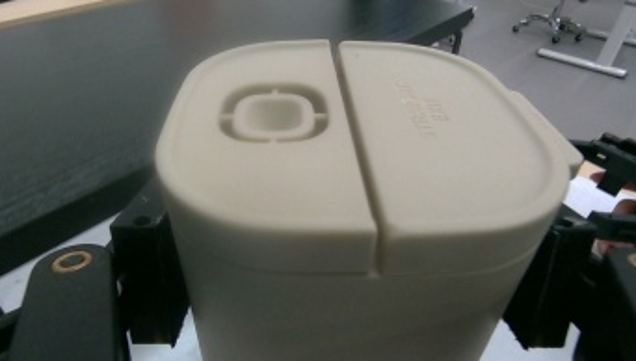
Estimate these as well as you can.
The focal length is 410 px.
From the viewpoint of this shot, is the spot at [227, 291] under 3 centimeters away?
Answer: No
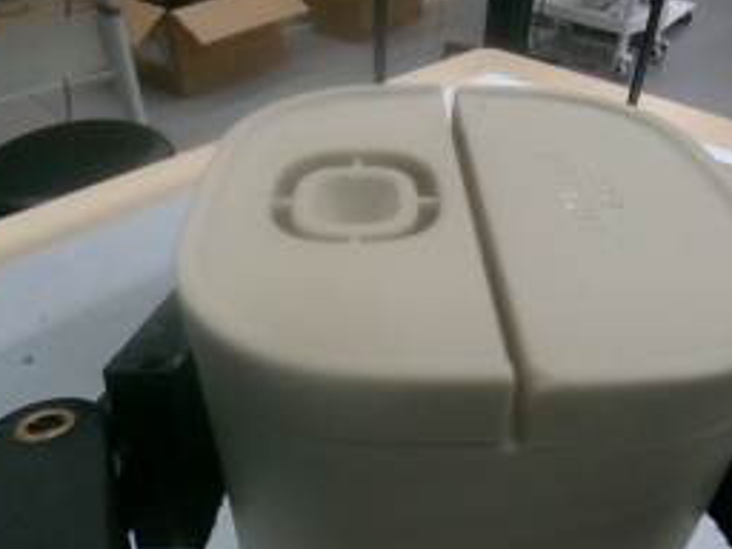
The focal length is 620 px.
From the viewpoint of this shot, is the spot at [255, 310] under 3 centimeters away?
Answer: No
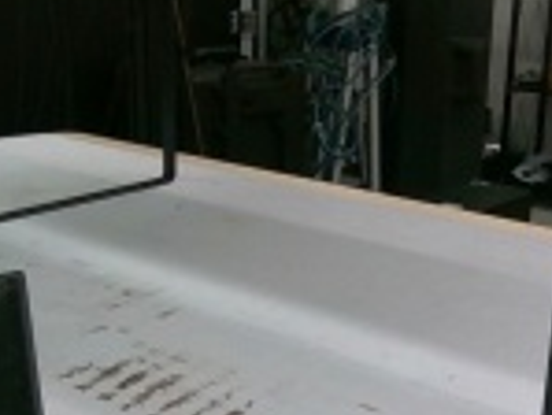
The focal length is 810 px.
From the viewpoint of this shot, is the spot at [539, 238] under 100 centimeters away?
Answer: Yes
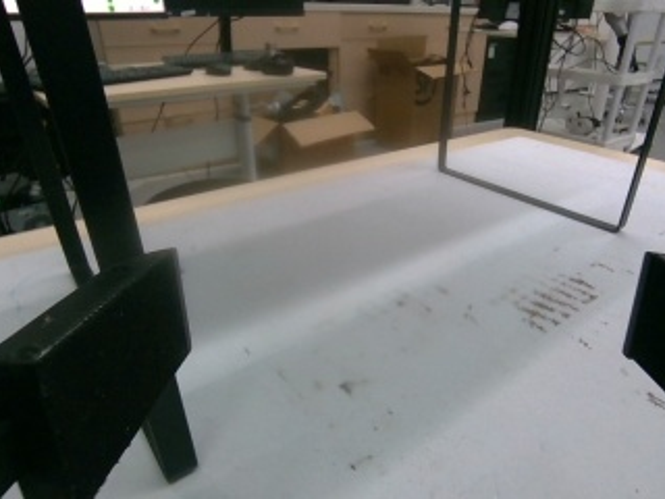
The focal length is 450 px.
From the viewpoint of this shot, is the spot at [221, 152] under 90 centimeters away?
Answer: No
